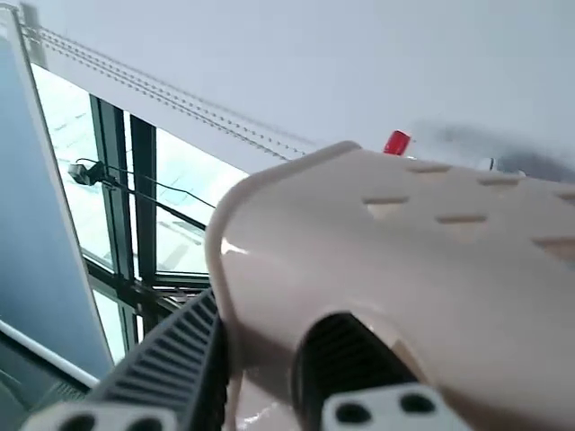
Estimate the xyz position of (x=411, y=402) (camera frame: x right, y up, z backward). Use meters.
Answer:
(0.032, -0.046, -0.098)

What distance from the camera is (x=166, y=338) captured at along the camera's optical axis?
12.6 cm

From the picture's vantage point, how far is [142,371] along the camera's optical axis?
0.367ft

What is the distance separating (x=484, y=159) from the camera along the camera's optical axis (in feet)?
1.35

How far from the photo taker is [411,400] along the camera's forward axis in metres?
0.10

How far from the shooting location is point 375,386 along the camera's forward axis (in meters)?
0.11

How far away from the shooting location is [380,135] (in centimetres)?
45.4

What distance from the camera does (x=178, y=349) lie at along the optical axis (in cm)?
12.2

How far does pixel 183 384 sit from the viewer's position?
0.11 m

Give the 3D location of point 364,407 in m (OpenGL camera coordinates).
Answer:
(0.020, -0.045, -0.094)

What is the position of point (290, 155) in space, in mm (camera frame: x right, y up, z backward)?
(17, 71, -524)

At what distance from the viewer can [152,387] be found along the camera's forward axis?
0.351 ft
